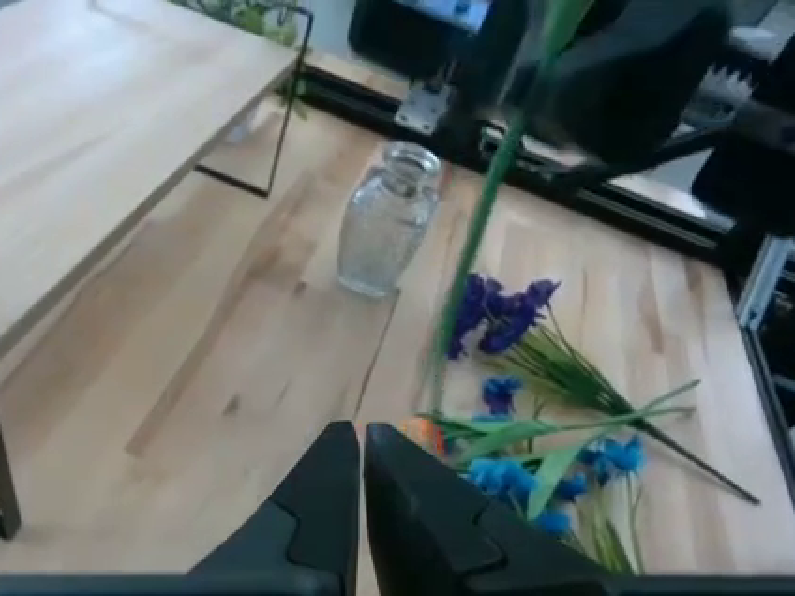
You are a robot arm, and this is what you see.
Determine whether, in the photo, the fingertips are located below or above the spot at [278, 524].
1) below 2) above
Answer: 2)
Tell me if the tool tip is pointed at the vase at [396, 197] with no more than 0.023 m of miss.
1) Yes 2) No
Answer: 2)
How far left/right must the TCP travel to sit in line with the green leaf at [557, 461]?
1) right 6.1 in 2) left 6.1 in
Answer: 1)
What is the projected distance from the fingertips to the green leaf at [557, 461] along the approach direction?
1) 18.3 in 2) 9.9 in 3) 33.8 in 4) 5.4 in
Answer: 2)
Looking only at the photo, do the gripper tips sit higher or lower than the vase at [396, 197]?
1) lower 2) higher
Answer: 1)
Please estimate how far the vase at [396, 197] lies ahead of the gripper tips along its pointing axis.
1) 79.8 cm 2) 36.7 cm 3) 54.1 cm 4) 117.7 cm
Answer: 2)
